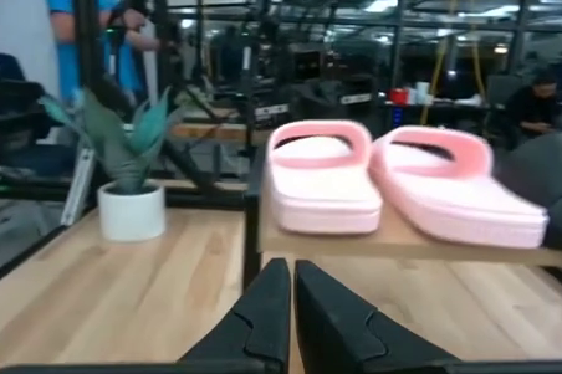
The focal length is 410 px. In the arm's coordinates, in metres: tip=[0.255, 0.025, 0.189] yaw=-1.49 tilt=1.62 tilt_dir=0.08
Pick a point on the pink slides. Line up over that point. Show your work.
Pink slides: at (400, 178)
Going straight down, the gripper lands: below the image
Offset right in the image ≈ 0.110 m
Offset up in the image ≈ 0.239 m
Image right, in the arm's axes = (cos(yaw), sin(yaw)) = (cos(-1.49), sin(-1.49)) = (0.081, -0.997)
Image up, in the arm's axes = (-sin(yaw), cos(yaw)) = (0.997, 0.081)
Move = offset right * image right + offset up * image up = 0.110 * (0.081, -0.997) + 0.239 * (0.997, 0.081) = (0.247, -0.090) m
New position = tip + move = (0.255, 0.025) + (0.247, -0.090) = (0.502, -0.065) m
Distance to move = sqrt(0.247^2 + (-0.090)^2) = 0.263 m
Lined up to begin with (within 0.02 m)? 0.263 >= 0.02, so no
